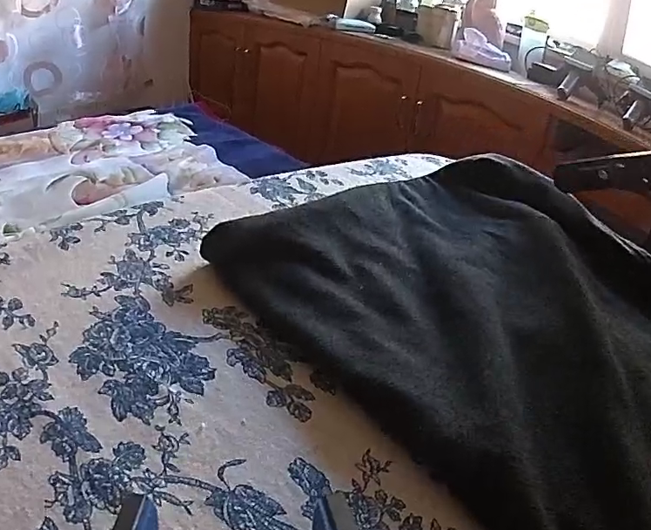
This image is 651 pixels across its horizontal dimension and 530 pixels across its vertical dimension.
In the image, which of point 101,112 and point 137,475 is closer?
point 137,475

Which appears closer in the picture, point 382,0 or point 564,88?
point 564,88

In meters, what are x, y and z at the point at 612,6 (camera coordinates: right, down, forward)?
(0.917, -0.849, 1.373)

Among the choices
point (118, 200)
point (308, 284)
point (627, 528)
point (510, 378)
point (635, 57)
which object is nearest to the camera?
point (627, 528)

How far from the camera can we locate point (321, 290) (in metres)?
0.23

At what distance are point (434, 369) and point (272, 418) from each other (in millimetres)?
66

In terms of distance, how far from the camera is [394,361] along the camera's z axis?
7.97 inches

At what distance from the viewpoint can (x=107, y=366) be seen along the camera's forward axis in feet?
0.62

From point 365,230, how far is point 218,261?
7.8 centimetres

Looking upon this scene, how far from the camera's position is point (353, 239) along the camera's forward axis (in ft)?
0.87

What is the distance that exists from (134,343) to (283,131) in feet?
5.73

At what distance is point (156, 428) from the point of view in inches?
6.70

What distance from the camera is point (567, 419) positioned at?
181 mm

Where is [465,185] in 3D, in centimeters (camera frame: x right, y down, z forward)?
(9.3, -5.5, 34.5)

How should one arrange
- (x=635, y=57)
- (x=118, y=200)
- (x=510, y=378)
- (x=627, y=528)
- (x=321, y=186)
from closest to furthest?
(x=627, y=528)
(x=510, y=378)
(x=321, y=186)
(x=118, y=200)
(x=635, y=57)

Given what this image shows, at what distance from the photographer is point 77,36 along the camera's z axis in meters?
1.69

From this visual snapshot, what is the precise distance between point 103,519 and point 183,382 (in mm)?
64

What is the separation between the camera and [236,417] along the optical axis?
0.18 metres

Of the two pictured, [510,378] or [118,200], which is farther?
[118,200]

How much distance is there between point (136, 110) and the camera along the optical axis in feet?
6.54

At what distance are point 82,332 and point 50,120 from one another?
6.156 feet

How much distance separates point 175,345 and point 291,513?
8.7 centimetres

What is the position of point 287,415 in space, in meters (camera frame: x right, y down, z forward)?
(-0.013, 0.054, 0.186)
